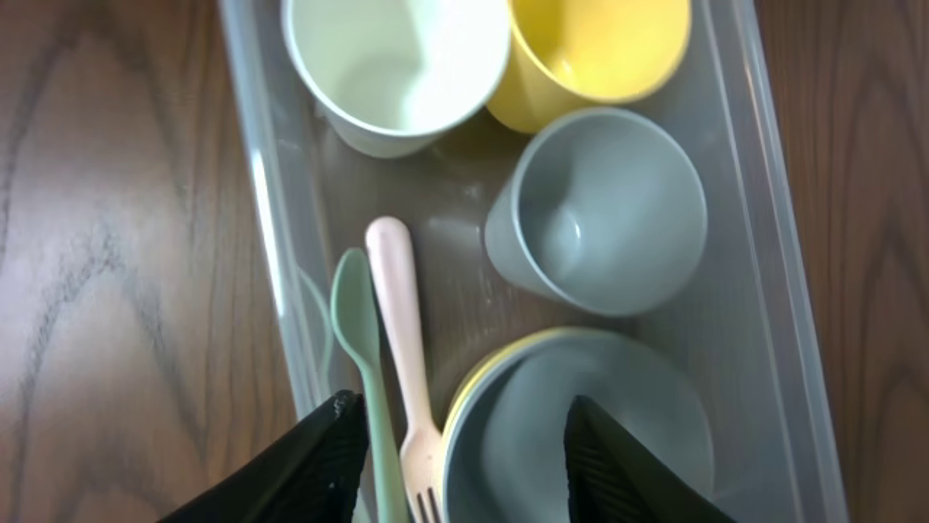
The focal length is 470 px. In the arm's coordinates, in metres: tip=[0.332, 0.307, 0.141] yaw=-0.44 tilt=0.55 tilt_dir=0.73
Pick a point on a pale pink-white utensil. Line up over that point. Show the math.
Pale pink-white utensil: pixel (388, 241)
Where the gripper would land: (394, 352)
Error right in the image ≈ -0.005 m
Error up in the image ≈ 0.054 m
Image right, in the arm's axes = (cos(yaw), sin(yaw)) = (cos(-0.44), sin(-0.44)) = (0.905, -0.426)
Image up, in the arm's axes = (-sin(yaw), cos(yaw)) = (0.426, 0.905)
Move = error right · image right + error up · image up = -0.005 · (0.905, -0.426) + 0.054 · (0.426, 0.905) = (0.018, 0.051) m
New position = tip + move = (0.332, 0.307) + (0.018, 0.051) = (0.350, 0.358) m
Distance to move = √(0.018² + 0.051²) = 0.054 m
Already lined up (within 0.02 m)? 0.054 ≥ 0.02, so no
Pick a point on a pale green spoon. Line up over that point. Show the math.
Pale green spoon: pixel (353, 310)
Where the gripper would land: (394, 352)
Error right in the image ≈ -0.021 m
Error up in the image ≈ 0.020 m
Image right, in the arm's axes = (cos(yaw), sin(yaw)) = (cos(-0.44), sin(-0.44)) = (0.905, -0.426)
Image up, in the arm's axes = (-sin(yaw), cos(yaw)) = (0.426, 0.905)
Move = error right · image right + error up · image up = -0.021 · (0.905, -0.426) + 0.020 · (0.426, 0.905) = (-0.010, 0.027) m
New position = tip + move = (0.332, 0.307) + (-0.010, 0.027) = (0.322, 0.334) m
Distance to move = √((-0.010)² + 0.027²) = 0.029 m
Already lined up (within 0.02 m)? 0.029 ≥ 0.02, so no
